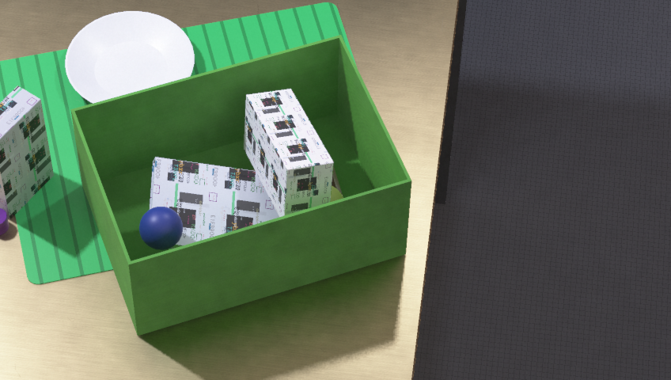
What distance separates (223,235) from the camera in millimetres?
2484

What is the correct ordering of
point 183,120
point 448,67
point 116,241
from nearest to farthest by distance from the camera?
point 116,241, point 183,120, point 448,67

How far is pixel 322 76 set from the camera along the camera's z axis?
2.731 meters

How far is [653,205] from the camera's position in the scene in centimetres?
367.0

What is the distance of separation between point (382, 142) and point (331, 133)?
0.194 m

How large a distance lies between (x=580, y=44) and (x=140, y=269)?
1641 millimetres

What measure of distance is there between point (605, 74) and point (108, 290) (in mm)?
1514

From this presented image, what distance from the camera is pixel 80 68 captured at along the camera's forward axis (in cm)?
283.8

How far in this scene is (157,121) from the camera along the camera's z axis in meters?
2.677

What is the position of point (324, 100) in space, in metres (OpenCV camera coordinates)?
(-0.015, -0.125, 2.778)

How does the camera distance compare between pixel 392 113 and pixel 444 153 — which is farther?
pixel 444 153

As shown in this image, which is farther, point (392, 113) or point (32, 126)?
point (392, 113)

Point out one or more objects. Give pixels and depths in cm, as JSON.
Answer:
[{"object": "plate", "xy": [127, 55], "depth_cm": 286.7}]

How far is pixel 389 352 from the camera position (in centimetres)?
258.8

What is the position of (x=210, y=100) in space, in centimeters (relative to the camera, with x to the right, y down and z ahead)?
(-16.9, -12.2, 268.2)

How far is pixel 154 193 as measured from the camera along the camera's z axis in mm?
2611

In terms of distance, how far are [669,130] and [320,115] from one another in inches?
46.25

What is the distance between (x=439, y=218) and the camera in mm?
3645
